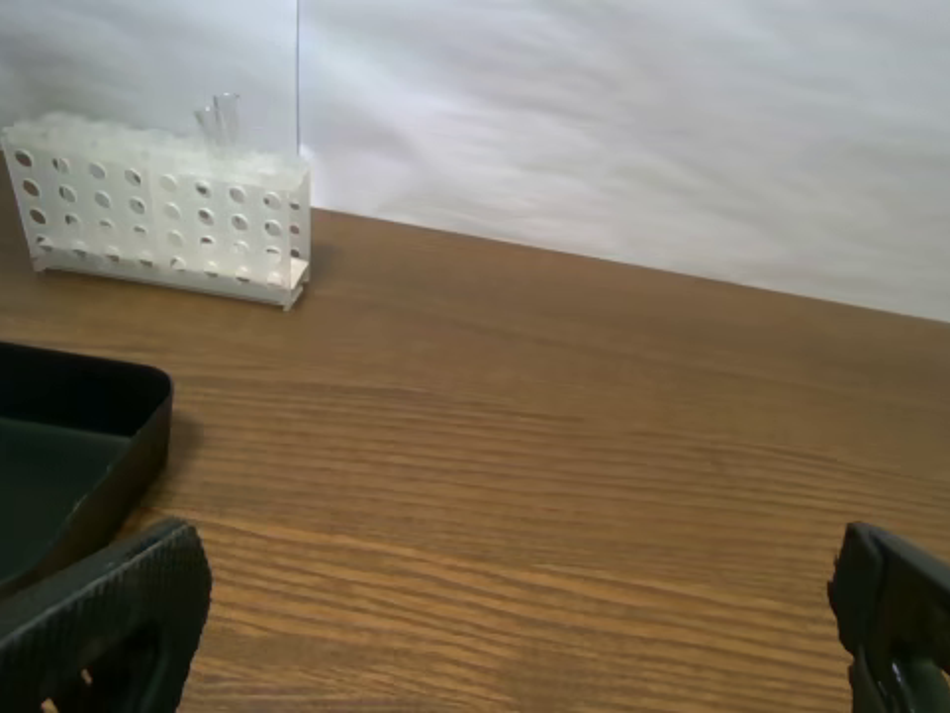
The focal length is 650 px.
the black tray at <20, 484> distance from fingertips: 30.0 cm.
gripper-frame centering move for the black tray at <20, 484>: 23.0 cm to the left, 11.4 cm down.
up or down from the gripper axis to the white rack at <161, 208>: Down.
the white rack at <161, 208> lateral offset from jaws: 24.4 cm to the left.
